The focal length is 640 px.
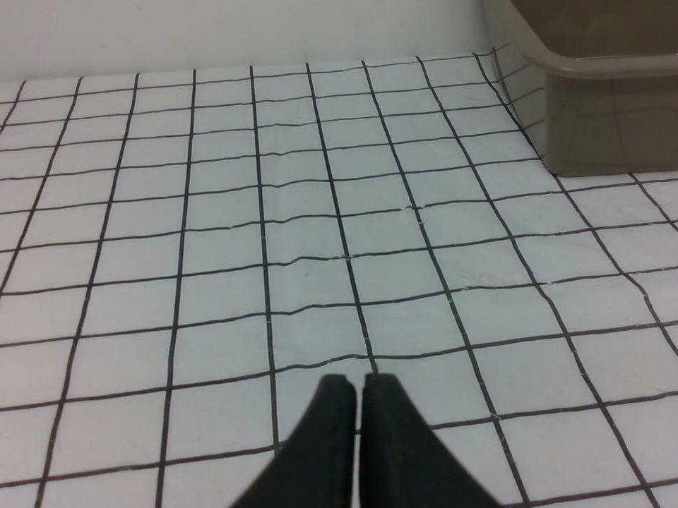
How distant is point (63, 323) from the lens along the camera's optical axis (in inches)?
13.22

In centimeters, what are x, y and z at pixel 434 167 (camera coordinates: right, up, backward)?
(6.6, 6.0, -43.9)

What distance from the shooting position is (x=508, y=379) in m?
0.298

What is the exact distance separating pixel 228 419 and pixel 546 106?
10.19 inches

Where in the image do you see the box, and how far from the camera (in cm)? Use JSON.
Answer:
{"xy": [632, 135], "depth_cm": 39.1}

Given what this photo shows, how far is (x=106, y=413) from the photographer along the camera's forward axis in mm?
291

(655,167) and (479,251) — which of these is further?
(655,167)

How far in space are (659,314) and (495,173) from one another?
0.147m

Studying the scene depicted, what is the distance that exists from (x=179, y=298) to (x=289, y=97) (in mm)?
240

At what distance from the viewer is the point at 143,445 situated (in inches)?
10.93

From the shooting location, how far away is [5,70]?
56.1cm

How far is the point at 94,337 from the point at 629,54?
48.1 cm

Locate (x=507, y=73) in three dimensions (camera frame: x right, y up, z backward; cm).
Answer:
(12.7, 13.6, -48.3)

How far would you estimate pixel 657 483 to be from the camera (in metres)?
0.257

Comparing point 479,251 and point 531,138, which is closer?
point 479,251

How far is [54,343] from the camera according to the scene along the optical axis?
32.4 cm

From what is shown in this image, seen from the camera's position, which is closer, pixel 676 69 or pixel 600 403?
pixel 600 403

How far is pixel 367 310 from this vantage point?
0.335 m
